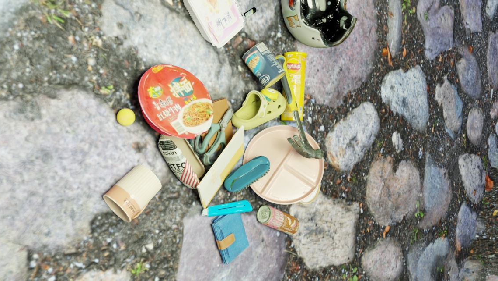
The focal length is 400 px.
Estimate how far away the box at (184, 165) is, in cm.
99.9
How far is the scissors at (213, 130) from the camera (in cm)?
106.1
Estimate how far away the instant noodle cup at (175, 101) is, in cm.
94.1
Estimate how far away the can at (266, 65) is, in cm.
112.6
